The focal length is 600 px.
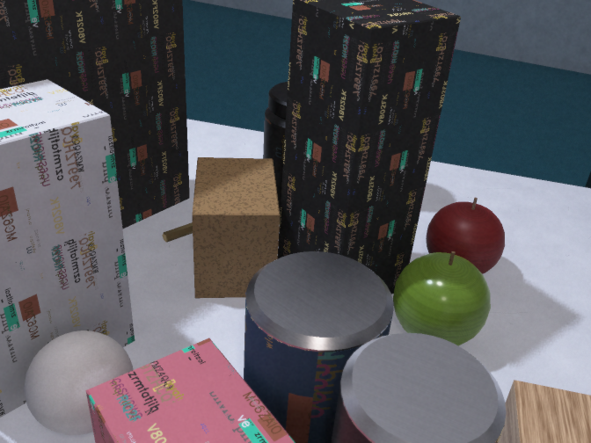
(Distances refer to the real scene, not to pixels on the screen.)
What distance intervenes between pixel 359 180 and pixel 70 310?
0.621ft

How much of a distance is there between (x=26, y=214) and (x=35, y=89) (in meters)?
0.077

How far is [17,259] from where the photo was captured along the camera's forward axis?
321mm

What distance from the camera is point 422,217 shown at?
0.572 metres

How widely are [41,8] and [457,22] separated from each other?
10.31 inches

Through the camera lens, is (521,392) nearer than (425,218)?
Yes

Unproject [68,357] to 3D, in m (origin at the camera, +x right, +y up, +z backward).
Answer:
(-0.120, -0.072, -0.326)

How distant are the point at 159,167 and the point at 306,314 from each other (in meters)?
0.286

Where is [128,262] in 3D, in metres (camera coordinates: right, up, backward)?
(-0.132, -0.032, -0.487)

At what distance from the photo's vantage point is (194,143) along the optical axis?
66.9 cm

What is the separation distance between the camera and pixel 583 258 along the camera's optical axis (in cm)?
53.0

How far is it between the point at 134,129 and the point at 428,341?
12.72 inches

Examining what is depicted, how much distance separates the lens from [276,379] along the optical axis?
0.947ft

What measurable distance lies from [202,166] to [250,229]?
0.077 meters

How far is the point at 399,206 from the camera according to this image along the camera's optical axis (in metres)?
0.420

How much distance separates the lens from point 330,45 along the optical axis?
353 millimetres

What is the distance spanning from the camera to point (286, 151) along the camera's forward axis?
16.67 inches

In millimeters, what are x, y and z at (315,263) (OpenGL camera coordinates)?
(11, -22, -318)

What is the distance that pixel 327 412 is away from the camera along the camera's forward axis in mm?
294
